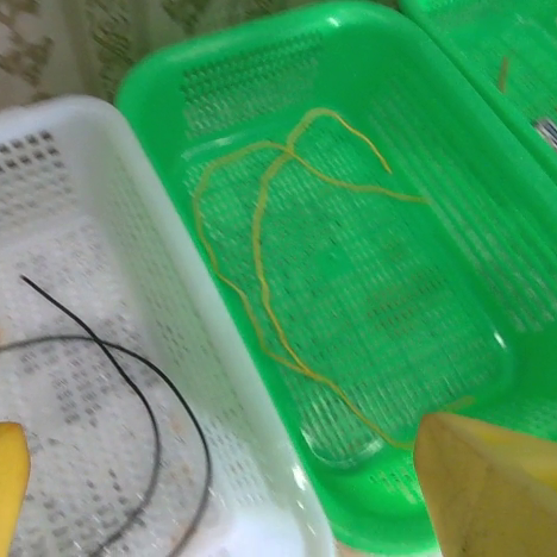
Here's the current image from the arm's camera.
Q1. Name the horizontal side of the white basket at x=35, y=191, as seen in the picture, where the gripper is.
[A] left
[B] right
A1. B

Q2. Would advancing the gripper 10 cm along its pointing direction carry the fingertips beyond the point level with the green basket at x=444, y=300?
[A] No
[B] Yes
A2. A

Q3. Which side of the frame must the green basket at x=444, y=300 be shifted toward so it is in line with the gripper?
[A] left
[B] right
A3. A

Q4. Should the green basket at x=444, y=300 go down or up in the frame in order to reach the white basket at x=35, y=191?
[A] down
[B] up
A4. B

